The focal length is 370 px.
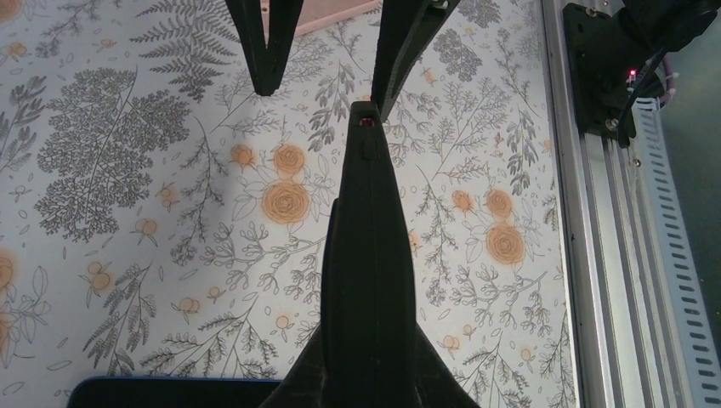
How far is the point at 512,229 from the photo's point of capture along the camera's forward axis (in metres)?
0.349

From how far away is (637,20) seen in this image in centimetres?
36.8

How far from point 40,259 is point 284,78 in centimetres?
24.0

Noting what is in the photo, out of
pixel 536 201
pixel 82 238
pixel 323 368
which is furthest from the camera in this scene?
pixel 536 201

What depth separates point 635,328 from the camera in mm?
337

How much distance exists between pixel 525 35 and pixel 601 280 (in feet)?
1.004

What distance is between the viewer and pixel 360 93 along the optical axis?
367 mm

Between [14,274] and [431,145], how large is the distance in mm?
342

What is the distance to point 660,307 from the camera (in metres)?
0.348

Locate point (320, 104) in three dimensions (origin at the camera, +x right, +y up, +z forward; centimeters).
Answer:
(-4.0, 9.4, 35.1)

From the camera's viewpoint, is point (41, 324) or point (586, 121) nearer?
point (41, 324)

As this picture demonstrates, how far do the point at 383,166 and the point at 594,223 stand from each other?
367 mm

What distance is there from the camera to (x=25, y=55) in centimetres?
30.4

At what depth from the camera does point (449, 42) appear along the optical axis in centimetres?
42.2

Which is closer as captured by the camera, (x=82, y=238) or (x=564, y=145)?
(x=82, y=238)

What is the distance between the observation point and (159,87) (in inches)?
12.62

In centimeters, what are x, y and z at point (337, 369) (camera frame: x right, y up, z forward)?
(-0.4, -3.0, 6.5)

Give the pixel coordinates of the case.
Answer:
(178,395)
